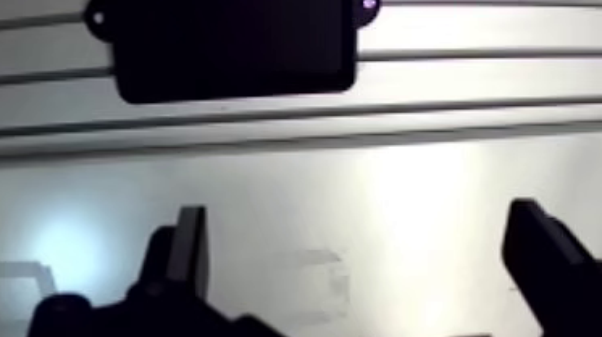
<question>Could you estimate how far the surface at 465,12 is from the camera in inches? No need to be exact. Digits only.</question>
<answer>21</answer>
<question>What's the camera depth reading for the tray at 229,5 in inches? No need to be exact. Digits only.</question>
<answer>19</answer>
<question>Compute the depth of the surface at 457,81 in camera coordinates. (Unit: inches) No need to be exact. Digits only.</question>
<answer>22</answer>
<question>camera to the surface at 307,234 distance pls
(Unit: inches) No need to be exact. Digits only.</question>
<answer>23</answer>
<question>For this image, determine the depth of the surface at 349,207. (Unit: inches) No need to be exact. Digits only.</question>
<answer>23</answer>
<question>Are the camera and the surface at 428,62 separated by more than 10in?</question>
<answer>Yes.</answer>
